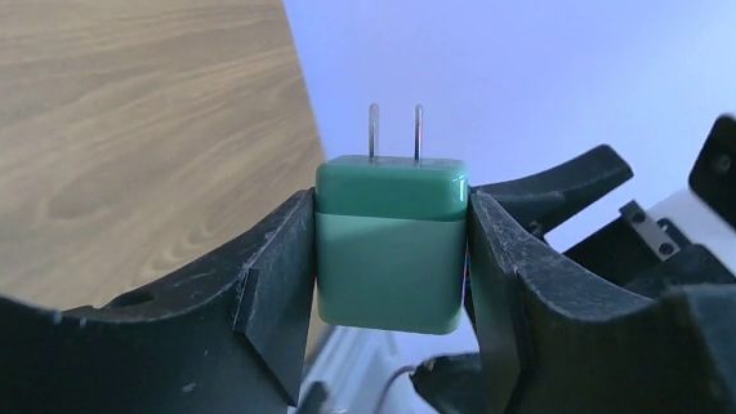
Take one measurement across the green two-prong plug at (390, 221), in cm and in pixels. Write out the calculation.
True span: about 3.9 cm
Edge pixels: (315, 217), (464, 225)
Span in pixels = sqrt((464 - 315)^2 + (225 - 217)^2) = 149 px
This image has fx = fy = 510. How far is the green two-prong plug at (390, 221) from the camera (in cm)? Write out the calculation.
Depth = focal length * true span / span in pixels = 510 * 3.9 / 149 = 13.3 cm
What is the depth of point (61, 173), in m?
0.303
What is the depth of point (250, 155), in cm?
49.7
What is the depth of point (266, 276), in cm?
9.5
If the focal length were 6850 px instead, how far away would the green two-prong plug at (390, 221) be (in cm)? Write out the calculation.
Depth = focal length * true span / span in pixels = 6850 * 3.9 / 149 = 179.3 cm
